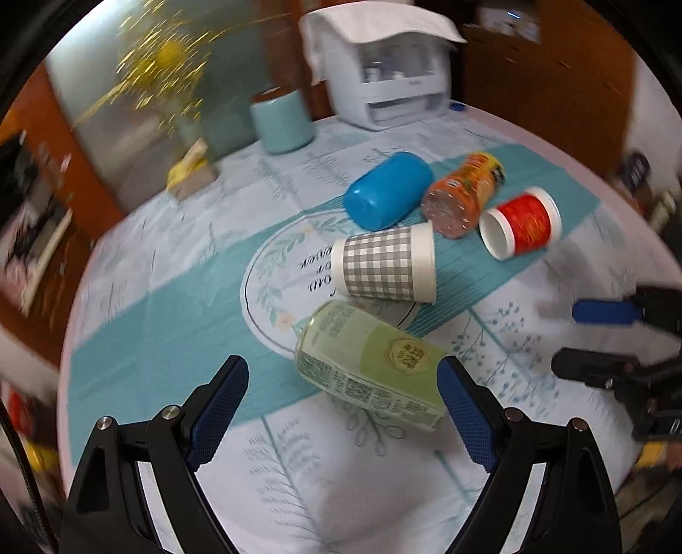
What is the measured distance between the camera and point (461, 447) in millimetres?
157

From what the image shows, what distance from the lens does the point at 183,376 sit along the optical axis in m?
0.229

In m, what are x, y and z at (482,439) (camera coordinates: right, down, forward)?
(0.046, 0.048, 0.065)

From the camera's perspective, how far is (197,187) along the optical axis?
18.04 inches

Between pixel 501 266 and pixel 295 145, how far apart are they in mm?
436

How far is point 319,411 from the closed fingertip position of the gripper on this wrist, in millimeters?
92

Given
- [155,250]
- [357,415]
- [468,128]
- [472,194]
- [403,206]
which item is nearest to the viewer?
[357,415]

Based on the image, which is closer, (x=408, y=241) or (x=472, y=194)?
(x=408, y=241)

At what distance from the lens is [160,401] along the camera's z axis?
8.45 inches

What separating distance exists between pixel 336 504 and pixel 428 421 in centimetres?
9.9

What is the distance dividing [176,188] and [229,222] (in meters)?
0.204

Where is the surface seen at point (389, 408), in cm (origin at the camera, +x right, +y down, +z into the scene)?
(3.1, 7.4, 14.8)

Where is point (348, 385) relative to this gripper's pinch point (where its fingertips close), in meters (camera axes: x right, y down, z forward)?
(0.006, 0.025, 0.025)

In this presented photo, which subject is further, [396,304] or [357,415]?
[396,304]

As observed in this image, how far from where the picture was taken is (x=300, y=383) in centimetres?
21.1

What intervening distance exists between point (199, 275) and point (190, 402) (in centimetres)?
27.7

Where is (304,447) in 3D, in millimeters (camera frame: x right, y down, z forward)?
(-27, 125, 179)

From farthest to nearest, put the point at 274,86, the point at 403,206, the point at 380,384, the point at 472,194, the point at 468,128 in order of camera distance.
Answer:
the point at 274,86 → the point at 468,128 → the point at 403,206 → the point at 472,194 → the point at 380,384

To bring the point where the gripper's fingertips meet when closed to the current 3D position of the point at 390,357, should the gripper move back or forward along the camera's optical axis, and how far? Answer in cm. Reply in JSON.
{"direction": "forward", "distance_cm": 2.1}

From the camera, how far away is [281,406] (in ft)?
0.661

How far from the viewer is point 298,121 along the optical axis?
438 millimetres

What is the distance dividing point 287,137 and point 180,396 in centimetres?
47.6

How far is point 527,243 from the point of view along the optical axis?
211mm

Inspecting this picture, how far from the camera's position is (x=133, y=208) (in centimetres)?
52.9

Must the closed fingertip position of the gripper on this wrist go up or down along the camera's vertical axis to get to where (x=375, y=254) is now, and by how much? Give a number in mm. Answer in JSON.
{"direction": "up", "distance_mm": 62}

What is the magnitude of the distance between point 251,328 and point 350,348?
13.5 cm

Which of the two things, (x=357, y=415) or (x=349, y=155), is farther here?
(x=349, y=155)
